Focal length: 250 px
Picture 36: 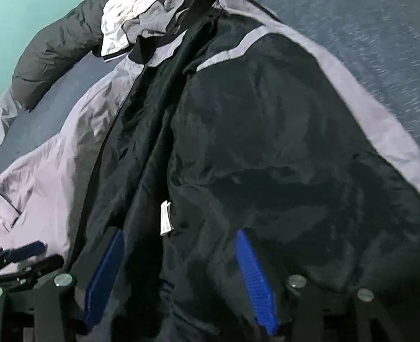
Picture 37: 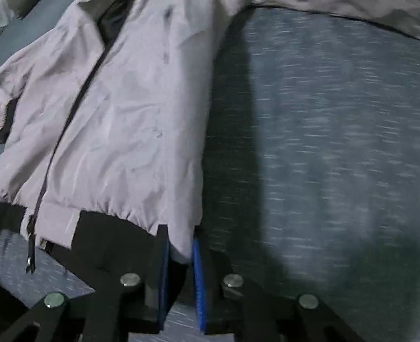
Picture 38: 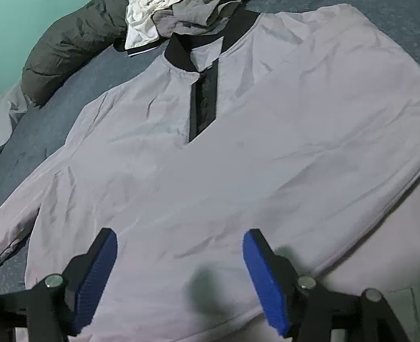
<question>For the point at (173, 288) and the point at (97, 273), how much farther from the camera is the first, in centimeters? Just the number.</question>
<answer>7.0</answer>
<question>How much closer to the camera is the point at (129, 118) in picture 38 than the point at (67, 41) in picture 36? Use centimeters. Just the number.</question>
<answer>43.8</answer>
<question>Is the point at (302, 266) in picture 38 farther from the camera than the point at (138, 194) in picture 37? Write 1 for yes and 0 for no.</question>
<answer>0</answer>
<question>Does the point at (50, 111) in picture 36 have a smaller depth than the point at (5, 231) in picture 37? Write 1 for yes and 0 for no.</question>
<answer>0</answer>
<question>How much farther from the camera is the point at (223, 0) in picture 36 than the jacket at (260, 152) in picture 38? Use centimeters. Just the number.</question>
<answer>14.1</answer>
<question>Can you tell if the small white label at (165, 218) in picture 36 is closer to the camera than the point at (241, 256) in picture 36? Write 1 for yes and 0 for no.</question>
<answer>0</answer>
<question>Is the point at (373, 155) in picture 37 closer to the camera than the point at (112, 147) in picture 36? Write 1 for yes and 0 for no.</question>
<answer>1</answer>
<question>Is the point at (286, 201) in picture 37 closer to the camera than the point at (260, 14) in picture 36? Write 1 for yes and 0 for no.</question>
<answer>1</answer>
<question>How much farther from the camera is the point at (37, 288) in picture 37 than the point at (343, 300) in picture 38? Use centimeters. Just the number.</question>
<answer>16.2</answer>
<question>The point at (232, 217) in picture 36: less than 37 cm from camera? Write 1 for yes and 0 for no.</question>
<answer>1</answer>
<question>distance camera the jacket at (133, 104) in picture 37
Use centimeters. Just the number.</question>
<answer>22.0</answer>
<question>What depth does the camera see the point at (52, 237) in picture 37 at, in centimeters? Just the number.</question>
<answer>19.4</answer>
